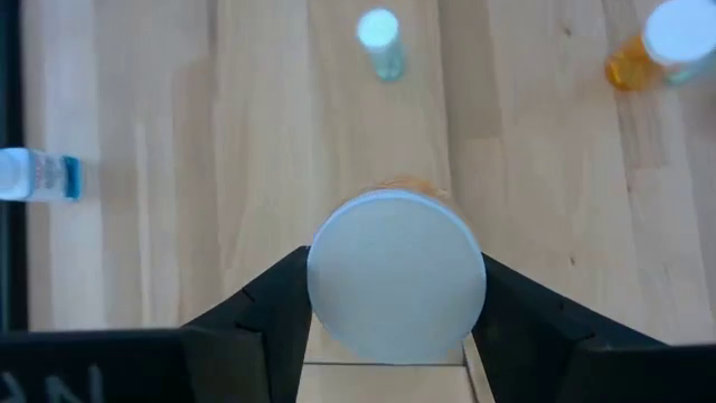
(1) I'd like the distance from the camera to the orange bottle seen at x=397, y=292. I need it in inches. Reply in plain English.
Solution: The depth at the orange bottle seen at x=397, y=292 is 3.5 inches.
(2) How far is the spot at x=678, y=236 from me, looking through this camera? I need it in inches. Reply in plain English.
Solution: The camera is separated from the spot at x=678, y=236 by 11.5 inches.
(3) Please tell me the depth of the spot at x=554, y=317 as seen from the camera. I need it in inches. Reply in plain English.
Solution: Seen from the camera, the spot at x=554, y=317 lies at a depth of 2.5 inches.
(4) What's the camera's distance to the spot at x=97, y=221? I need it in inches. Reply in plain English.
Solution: From the lens, the spot at x=97, y=221 is about 15.5 inches away.
